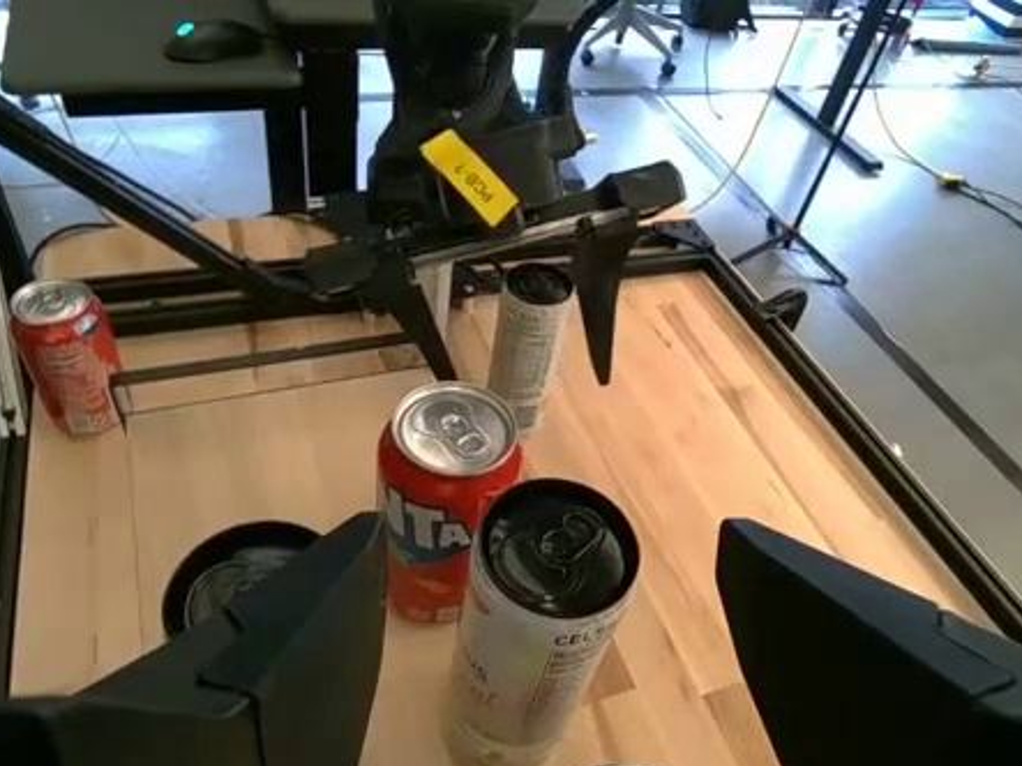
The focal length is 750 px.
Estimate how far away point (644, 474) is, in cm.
68.0
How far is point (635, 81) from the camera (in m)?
3.493
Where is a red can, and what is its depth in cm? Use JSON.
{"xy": [63, 361], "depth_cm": 56.1}
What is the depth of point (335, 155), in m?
1.116
